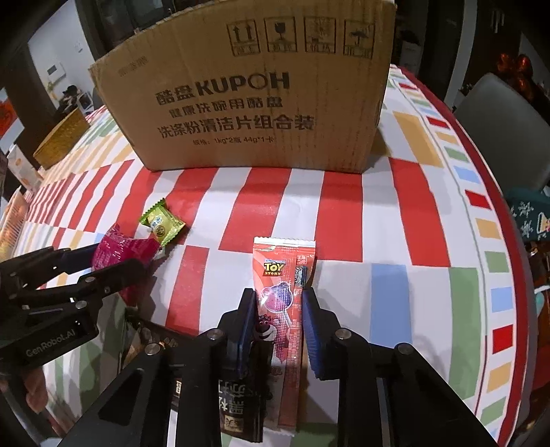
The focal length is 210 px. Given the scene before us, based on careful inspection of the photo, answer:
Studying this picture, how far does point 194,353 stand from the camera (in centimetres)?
6.3

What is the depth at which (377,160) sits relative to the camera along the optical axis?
0.184 metres

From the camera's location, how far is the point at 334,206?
163 millimetres

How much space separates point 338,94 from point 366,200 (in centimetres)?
8.8

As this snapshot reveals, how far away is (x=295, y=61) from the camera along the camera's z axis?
0.303 ft

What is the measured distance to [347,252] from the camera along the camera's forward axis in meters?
0.144

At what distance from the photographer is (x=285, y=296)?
0.118m

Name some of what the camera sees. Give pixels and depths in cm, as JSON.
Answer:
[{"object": "dark packet", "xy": [241, 402], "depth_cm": 8.0}]

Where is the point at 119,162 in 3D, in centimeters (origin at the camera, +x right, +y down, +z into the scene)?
(-24.0, -11.3, 23.9)

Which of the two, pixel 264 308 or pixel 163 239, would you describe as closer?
pixel 264 308

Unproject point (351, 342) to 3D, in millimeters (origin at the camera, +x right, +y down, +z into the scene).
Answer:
(28, 40, 70)

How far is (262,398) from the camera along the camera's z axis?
8.6 centimetres

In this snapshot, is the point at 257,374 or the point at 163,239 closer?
the point at 257,374

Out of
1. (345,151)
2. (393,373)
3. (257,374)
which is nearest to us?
(393,373)

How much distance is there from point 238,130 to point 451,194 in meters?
0.211

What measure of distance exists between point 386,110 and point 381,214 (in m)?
0.190

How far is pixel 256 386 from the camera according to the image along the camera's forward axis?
86mm
